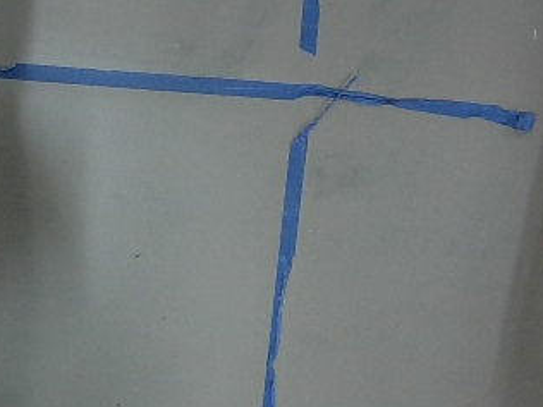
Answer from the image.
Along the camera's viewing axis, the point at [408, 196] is 489 mm out.
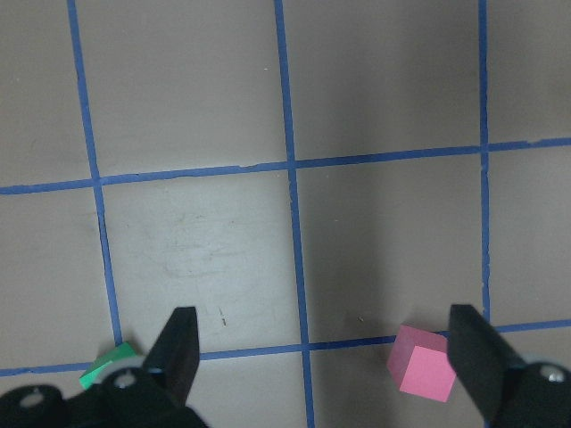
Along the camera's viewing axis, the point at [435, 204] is 521 mm out.
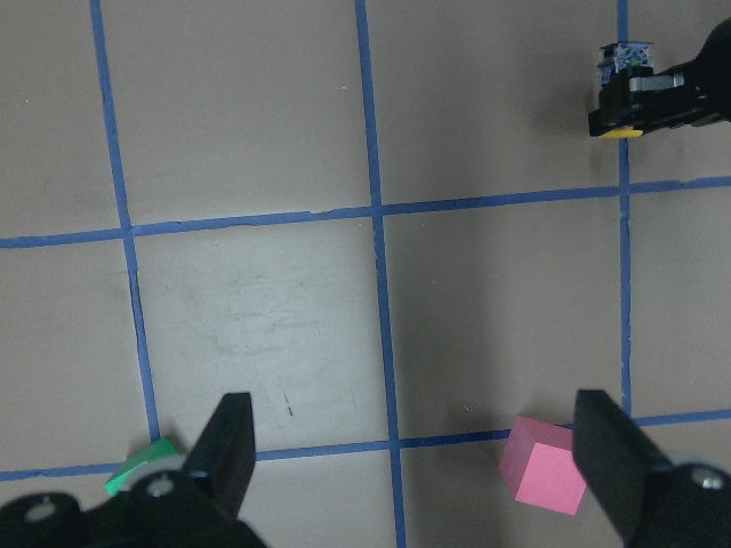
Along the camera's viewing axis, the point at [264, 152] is 495 mm out.
